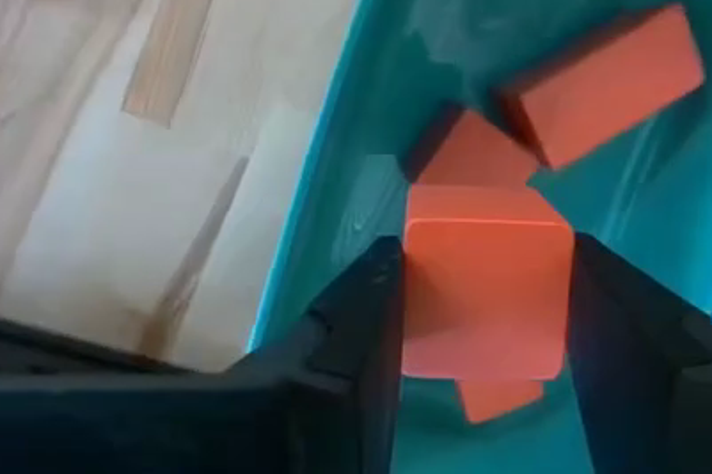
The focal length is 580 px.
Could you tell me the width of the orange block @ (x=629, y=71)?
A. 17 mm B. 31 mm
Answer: B
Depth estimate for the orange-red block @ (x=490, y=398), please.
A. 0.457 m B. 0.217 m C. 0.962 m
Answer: B
